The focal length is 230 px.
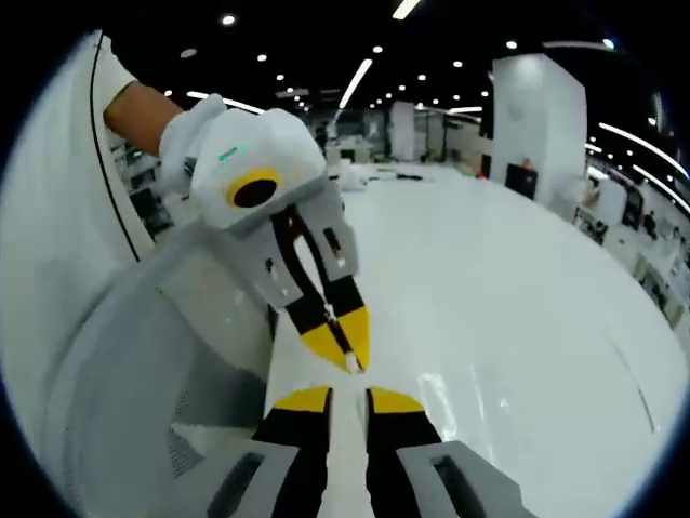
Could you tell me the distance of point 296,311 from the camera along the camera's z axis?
15.3 centimetres

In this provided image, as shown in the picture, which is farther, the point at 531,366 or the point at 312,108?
the point at 312,108

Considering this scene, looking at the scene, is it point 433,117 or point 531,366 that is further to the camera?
point 433,117

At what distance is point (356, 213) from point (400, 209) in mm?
140

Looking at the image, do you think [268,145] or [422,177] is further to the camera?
[422,177]

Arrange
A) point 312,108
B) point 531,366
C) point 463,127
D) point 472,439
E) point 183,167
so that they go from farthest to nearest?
point 312,108
point 463,127
point 531,366
point 472,439
point 183,167

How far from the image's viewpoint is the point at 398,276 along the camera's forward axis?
14.49 inches

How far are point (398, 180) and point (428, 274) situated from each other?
31.62 inches

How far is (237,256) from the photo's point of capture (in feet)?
0.48

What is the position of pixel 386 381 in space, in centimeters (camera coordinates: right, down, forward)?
(4.3, 12.6, 20.9)

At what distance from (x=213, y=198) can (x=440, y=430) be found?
0.816 feet

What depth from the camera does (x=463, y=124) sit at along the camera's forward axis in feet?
11.39

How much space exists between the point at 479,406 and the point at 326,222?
9.06 inches

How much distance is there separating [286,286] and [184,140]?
114mm

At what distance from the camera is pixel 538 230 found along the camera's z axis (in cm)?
56.5

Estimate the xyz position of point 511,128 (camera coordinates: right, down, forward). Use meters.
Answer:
(1.969, -1.623, 1.856)

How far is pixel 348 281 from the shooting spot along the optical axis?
0.498ft

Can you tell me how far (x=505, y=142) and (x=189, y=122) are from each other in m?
3.15

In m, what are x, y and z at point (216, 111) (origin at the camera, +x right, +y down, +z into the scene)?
(-0.068, -0.081, 0.089)

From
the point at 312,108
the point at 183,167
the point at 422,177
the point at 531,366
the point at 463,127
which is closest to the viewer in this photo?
the point at 183,167

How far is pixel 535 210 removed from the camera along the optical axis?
2.593 ft

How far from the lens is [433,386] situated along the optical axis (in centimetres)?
19.8

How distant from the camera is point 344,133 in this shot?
4.27 meters
